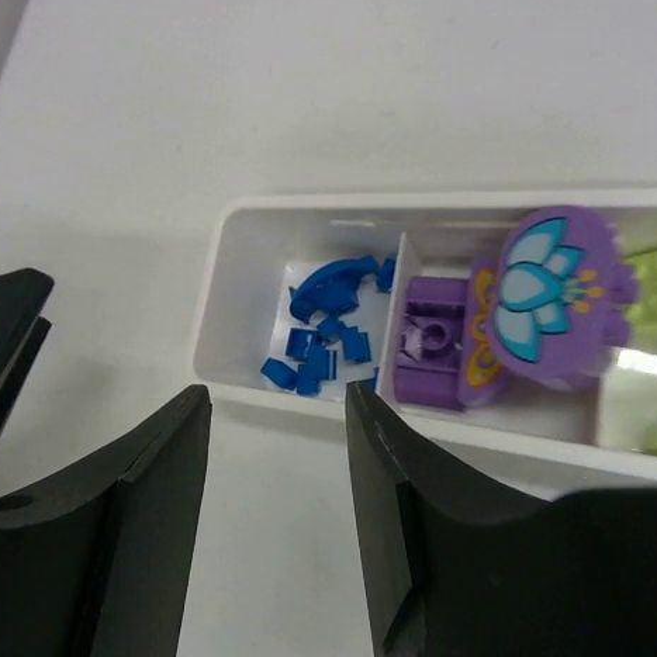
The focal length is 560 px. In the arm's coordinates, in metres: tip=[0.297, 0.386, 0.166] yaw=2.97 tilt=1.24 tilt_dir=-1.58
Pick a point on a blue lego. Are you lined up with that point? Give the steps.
Blue lego: pixel (273, 369)
Spot straight below the gripper: (416, 447)
Gap right in the image: about -0.066 m
Gap up in the image: about 0.042 m
Image right, in the arm's axes = (cos(yaw), sin(yaw)) = (cos(2.97), sin(2.97)) = (-0.985, 0.171)
Image up, in the arm's axes = (-sin(yaw), cos(yaw)) = (-0.171, -0.985)
Move = gap right * image right + gap up * image up = -0.066 * (-0.985, 0.171) + 0.042 * (-0.171, -0.985) = (0.058, -0.053) m
New position = tip + move = (0.297, 0.386) + (0.058, -0.053) = (0.355, 0.333) m
Distance to move = sqrt(0.058^2 + (-0.053)^2) = 0.079 m
Lined up (within 0.02 m)? 0.079 >= 0.02, so no
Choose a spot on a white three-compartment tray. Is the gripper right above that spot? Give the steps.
White three-compartment tray: pixel (549, 442)
Spot straight below the gripper: (416, 447)
Gap right in the image: about 0.061 m
Gap up in the image: about -0.008 m
Image right, in the arm's axes = (cos(yaw), sin(yaw)) = (cos(2.97), sin(2.97)) = (-0.985, 0.171)
Image up, in the arm's axes = (-sin(yaw), cos(yaw)) = (-0.171, -0.985)
Move = gap right * image right + gap up * image up = 0.061 * (-0.985, 0.171) + (-0.008) * (-0.171, -0.985) = (-0.059, 0.018) m
New position = tip + move = (0.297, 0.386) + (-0.059, 0.018) = (0.238, 0.404) m
Distance to move = sqrt((-0.059)^2 + 0.018^2) = 0.062 m
Lined up (within 0.02 m)? 0.062 >= 0.02, so no
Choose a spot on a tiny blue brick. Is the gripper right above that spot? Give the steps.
Tiny blue brick: pixel (301, 339)
Spot straight below the gripper: (416, 447)
Gap right in the image: about -0.052 m
Gap up in the image: about 0.058 m
Image right, in the arm's axes = (cos(yaw), sin(yaw)) = (cos(2.97), sin(2.97)) = (-0.985, 0.171)
Image up, in the arm's axes = (-sin(yaw), cos(yaw)) = (-0.171, -0.985)
Move = gap right * image right + gap up * image up = -0.052 * (-0.985, 0.171) + 0.058 * (-0.171, -0.985) = (0.041, -0.066) m
New position = tip + move = (0.297, 0.386) + (0.041, -0.066) = (0.338, 0.320) m
Distance to move = sqrt(0.041^2 + (-0.066)^2) = 0.078 m
Lined up (within 0.02 m)? 0.078 >= 0.02, so no
